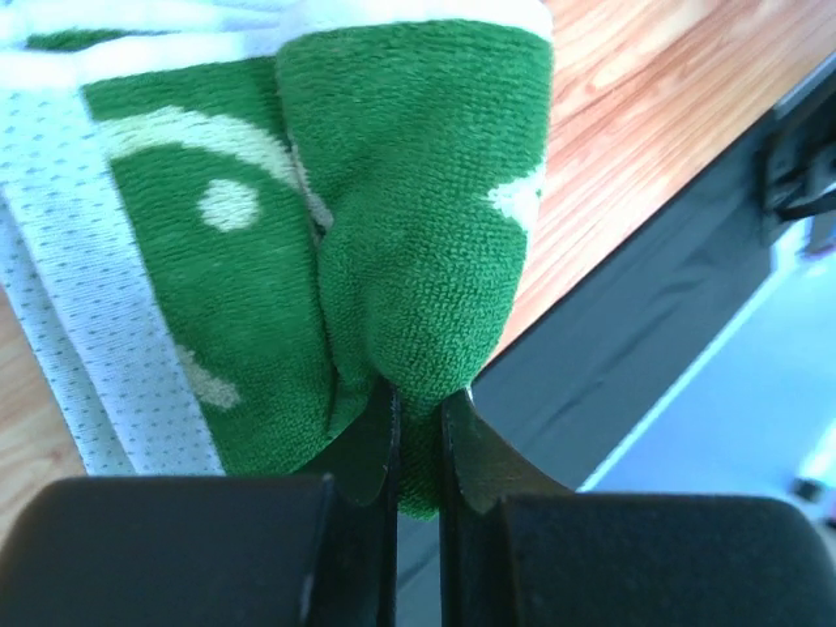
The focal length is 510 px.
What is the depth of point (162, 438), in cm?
11.5
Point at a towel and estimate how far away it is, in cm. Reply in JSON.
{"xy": [274, 218], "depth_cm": 12.6}
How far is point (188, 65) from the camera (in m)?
0.108
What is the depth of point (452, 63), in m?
0.109
